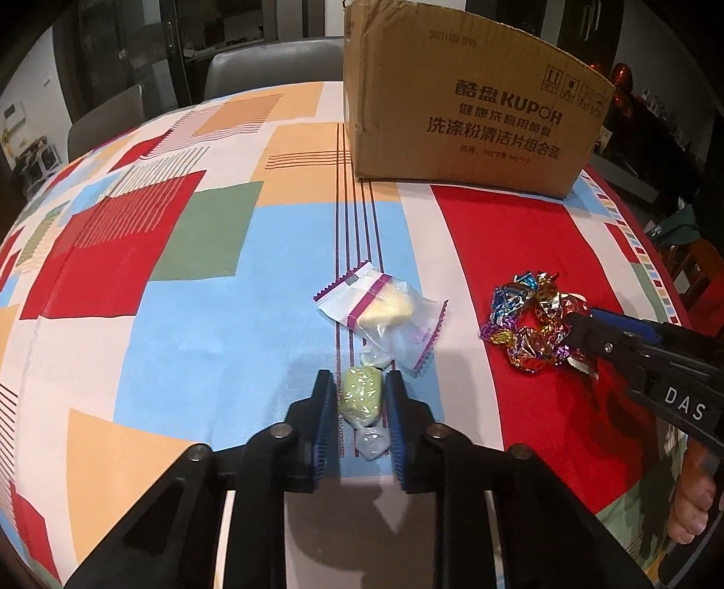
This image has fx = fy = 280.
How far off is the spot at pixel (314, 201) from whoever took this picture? ~0.198 metres
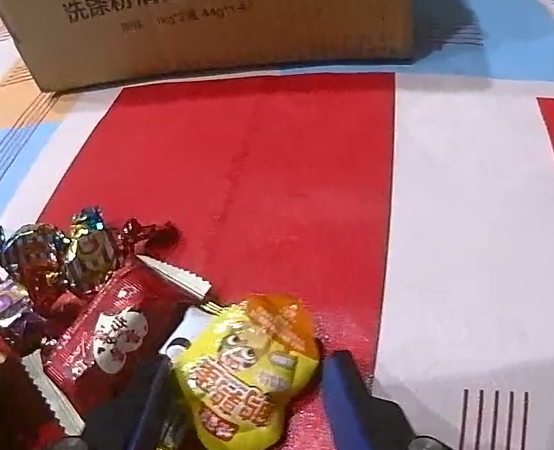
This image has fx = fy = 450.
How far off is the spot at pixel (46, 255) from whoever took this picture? ~0.160 metres
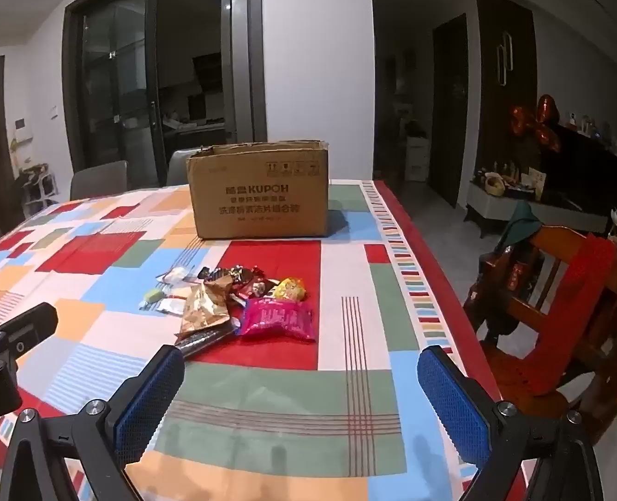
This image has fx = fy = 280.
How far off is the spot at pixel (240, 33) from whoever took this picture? ~1.310 metres
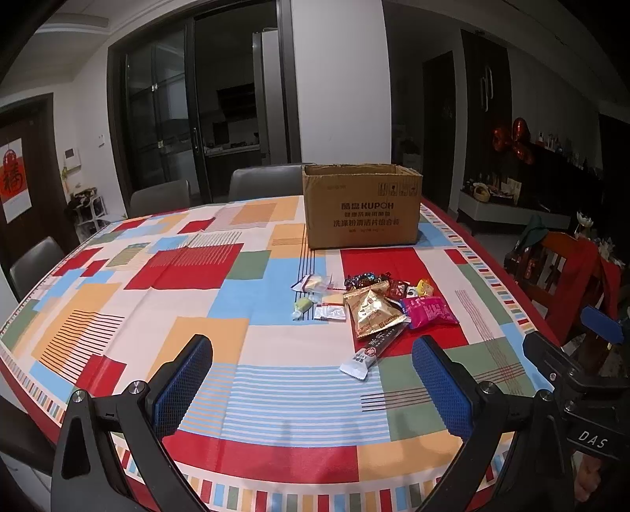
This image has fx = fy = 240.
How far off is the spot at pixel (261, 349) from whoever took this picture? ~0.288 metres
